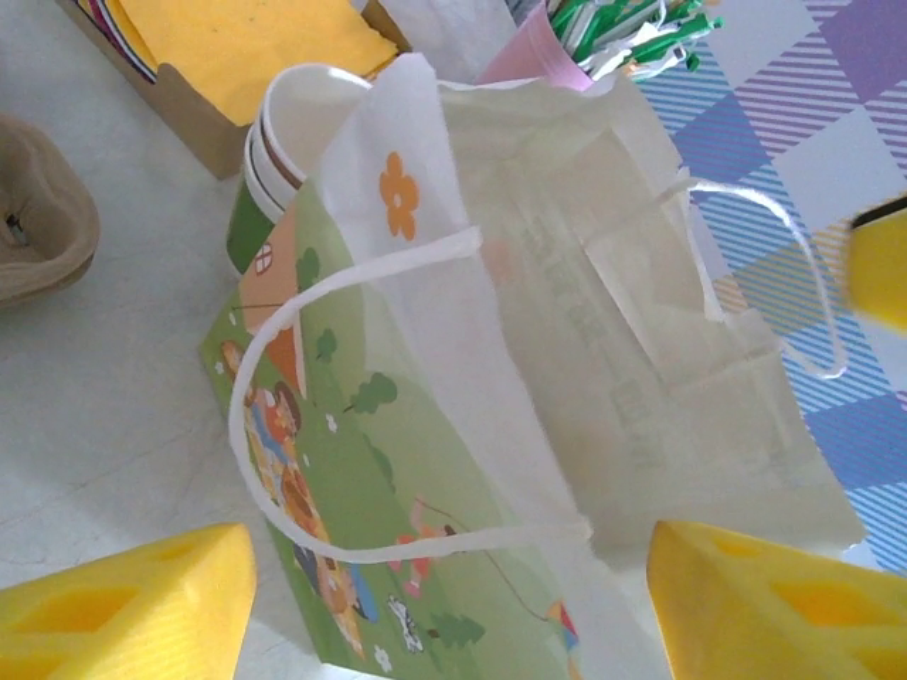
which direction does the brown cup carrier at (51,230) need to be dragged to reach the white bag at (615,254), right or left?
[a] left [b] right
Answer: [b] right
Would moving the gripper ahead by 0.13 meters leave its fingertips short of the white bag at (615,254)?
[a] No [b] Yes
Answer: [b] Yes
